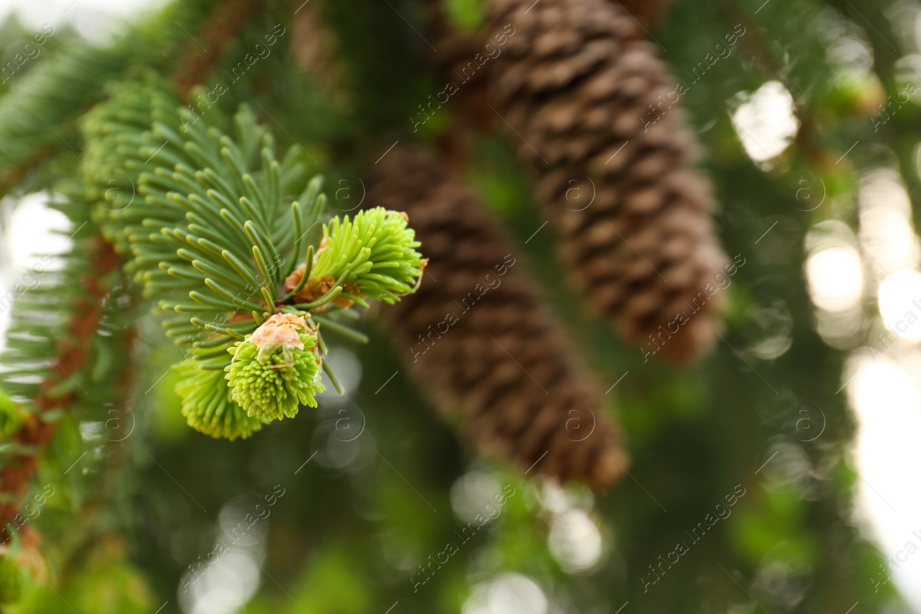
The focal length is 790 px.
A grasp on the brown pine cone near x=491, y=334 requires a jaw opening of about 4.4 centimetres.
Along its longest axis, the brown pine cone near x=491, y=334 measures 11.8 centimetres.
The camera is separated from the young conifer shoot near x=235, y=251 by 13.8 centimetres.
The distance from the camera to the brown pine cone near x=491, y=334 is 23.8 centimetres.
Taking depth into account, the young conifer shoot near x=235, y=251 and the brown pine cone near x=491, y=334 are 11.3 centimetres apart.
